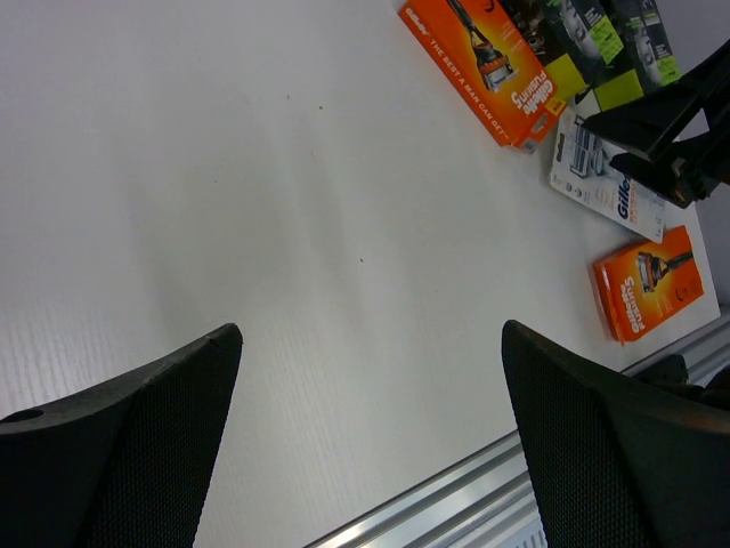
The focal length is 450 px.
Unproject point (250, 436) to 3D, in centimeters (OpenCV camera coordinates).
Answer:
(-9.2, 12.2, 33.7)

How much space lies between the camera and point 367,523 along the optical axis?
372mm

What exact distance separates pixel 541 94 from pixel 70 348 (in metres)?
0.498

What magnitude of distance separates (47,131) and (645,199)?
621mm

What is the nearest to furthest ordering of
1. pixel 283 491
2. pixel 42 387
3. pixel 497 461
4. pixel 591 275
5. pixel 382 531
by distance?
pixel 42 387 < pixel 283 491 < pixel 382 531 < pixel 497 461 < pixel 591 275

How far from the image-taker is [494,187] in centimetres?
47.3

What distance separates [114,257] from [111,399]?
259 millimetres

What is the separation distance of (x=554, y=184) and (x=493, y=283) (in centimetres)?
13.7

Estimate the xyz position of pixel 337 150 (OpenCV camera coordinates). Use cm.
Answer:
(-3.0, -11.1, 39.3)

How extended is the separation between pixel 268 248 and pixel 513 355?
25.9cm

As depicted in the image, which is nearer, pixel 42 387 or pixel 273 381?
pixel 42 387

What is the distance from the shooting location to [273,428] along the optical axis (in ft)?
1.132

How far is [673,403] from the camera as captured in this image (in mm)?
81

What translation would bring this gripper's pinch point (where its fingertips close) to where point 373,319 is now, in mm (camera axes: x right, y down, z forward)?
(4, 19, 244)

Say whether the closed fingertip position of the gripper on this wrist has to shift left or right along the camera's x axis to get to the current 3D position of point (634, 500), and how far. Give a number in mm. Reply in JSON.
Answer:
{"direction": "right", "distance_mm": 45}

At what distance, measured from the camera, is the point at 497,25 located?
466mm

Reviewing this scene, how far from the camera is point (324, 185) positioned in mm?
384

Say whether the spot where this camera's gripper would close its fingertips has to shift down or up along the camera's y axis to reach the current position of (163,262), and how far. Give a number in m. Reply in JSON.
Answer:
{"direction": "up", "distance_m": 0.029}

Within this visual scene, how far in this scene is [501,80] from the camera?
1.515 ft

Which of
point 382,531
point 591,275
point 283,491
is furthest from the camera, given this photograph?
point 591,275

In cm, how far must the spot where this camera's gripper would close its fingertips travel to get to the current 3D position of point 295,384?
22.6

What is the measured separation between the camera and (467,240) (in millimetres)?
450

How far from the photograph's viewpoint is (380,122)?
0.416 metres

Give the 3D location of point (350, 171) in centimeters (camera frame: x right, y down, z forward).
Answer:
(-1.8, -9.2, 39.7)

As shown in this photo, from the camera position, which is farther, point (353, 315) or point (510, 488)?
point (510, 488)

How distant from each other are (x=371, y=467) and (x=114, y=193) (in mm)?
293

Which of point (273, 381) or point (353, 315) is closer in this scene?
point (273, 381)
